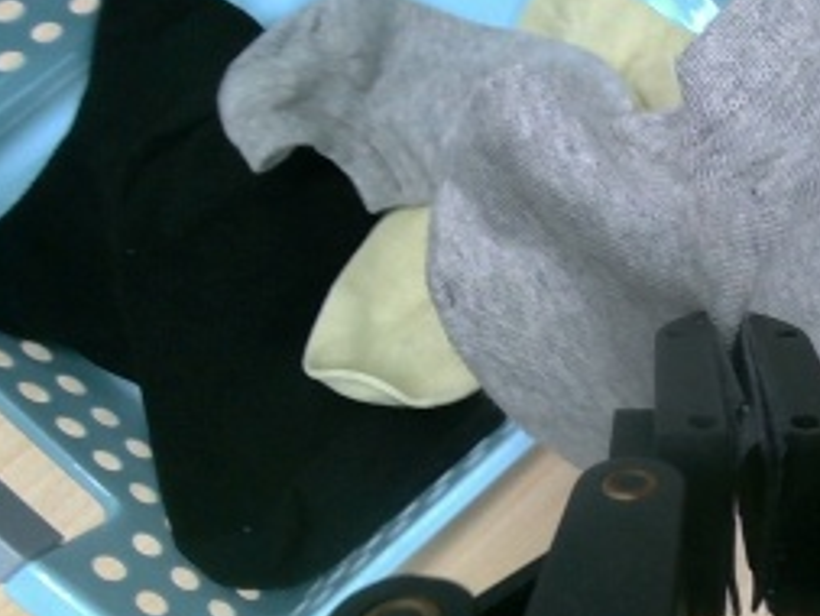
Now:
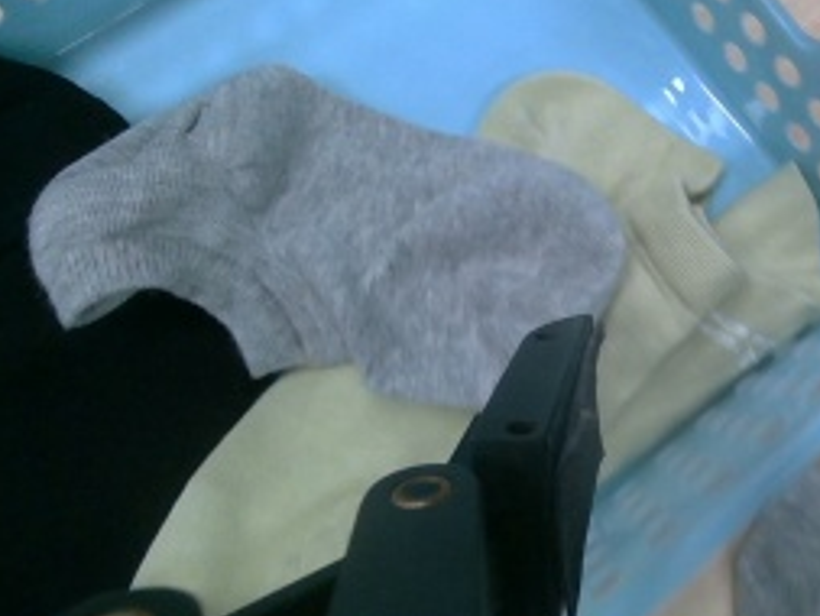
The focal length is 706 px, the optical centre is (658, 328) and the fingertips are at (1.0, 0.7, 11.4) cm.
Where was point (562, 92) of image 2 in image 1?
out of view
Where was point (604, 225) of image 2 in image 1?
[617, 93]
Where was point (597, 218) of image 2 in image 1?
[612, 88]
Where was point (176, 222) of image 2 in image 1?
[314, 98]
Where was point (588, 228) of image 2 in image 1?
[605, 95]
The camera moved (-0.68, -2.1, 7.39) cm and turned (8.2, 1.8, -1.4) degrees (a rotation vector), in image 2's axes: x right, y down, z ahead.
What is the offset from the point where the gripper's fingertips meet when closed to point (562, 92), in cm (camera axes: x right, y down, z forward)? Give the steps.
In image 1: out of view, so can't triangulate
Depth ≈ 20.9 cm
Right of the camera = (x − centre x) × depth / focal length = (562 − 658) × 20.9 / 706 = -2.8 cm
Down from the camera = (y − centre y) × depth / focal length = (92 − 328) × 20.9 / 706 = -7.0 cm
From the fingertips = (right, down, depth) − fingertips = (-2.8, -7.0, 20.9) − (1.0, 0.7, 11.4) = (-3.8, -7.7, 9.5) cm
Between the fingers? no
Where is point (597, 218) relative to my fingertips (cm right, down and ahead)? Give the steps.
In image 1: (612, 88)
Lens distortion: small, but there's too little parallax to triangulate reliably
Depth ≈ 18.7 cm
Right of the camera = (x − centre x) × depth / focal length = (597 − 658) × 18.7 / 706 = -1.6 cm
Down from the camera = (y − centre y) × depth / focal length = (218 − 328) × 18.7 / 706 = -2.9 cm
From the fingertips = (right, down, depth) − fingertips = (-1.6, -2.9, 18.7) − (1.0, 0.7, 11.4) = (-2.6, -3.6, 7.3) cm
Between the fingers? no
